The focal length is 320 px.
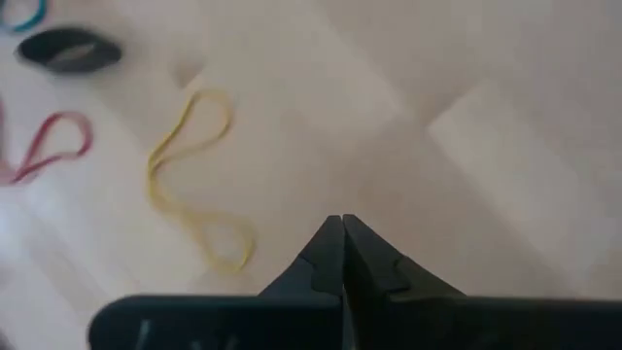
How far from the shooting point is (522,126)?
0.537 ft

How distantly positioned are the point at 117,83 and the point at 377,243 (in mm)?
201

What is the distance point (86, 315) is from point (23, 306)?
0.168 feet

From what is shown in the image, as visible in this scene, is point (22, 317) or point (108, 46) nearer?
point (108, 46)

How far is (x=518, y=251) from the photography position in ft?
0.542

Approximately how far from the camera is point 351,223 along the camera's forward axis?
9.3cm

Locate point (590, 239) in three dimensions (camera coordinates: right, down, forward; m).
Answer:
(0.144, 0.033, 0.160)

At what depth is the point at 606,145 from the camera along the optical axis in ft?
0.511

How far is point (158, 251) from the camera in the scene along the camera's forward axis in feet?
0.666

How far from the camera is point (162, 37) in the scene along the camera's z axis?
0.193 m

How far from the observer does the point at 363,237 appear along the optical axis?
8.2 centimetres

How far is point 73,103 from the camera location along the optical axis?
0.206 m

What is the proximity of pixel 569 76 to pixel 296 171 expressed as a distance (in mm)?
150

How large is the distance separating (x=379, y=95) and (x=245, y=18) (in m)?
0.091

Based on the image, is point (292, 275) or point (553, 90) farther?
point (553, 90)

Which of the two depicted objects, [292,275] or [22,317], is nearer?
[292,275]

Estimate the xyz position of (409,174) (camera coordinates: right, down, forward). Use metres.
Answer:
(0.055, 0.000, 0.174)
